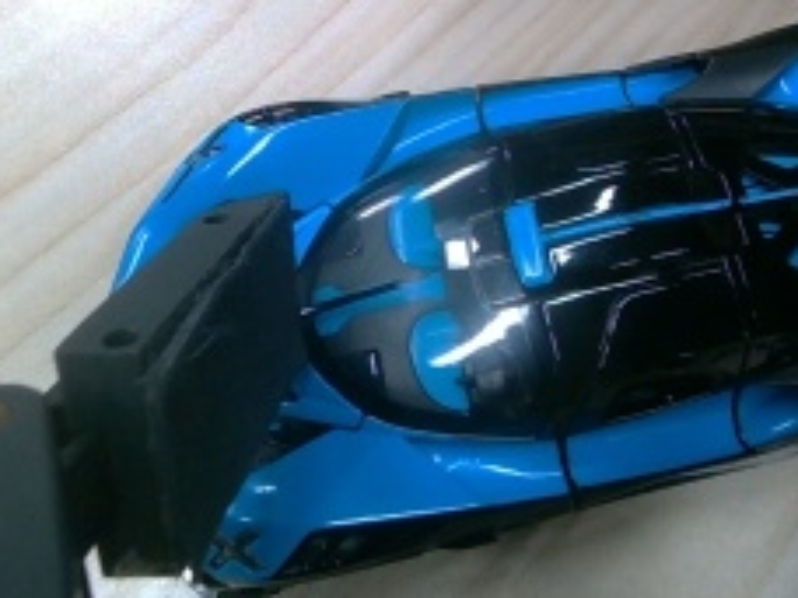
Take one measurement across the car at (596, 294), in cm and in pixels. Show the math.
Physical size: about 6.3 cm
Endpoints: (546, 80), (644, 492)
Size in pixels = sqrt((644 - 546)^2 + (492 - 80)^2) = 423 px
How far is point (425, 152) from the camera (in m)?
0.116
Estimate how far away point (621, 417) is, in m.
0.100
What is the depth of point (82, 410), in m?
0.060
